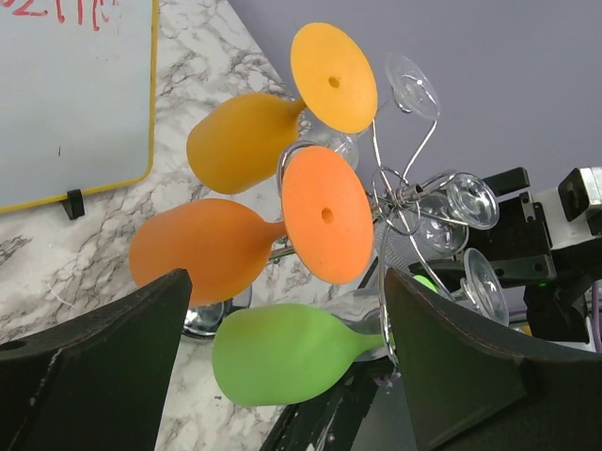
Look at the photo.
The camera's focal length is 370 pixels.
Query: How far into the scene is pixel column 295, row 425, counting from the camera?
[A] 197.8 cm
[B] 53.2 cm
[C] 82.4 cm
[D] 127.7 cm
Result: [B] 53.2 cm
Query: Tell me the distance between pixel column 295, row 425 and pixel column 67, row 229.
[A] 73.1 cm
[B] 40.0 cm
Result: [B] 40.0 cm
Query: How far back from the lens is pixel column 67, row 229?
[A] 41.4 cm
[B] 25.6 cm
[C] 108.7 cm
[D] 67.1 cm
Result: [A] 41.4 cm
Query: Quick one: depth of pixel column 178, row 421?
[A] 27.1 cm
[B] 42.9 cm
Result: [B] 42.9 cm
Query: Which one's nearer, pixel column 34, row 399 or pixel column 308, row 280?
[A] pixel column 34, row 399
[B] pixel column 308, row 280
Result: [A] pixel column 34, row 399
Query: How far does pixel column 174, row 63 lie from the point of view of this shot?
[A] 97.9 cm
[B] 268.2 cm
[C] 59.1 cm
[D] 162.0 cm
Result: [C] 59.1 cm
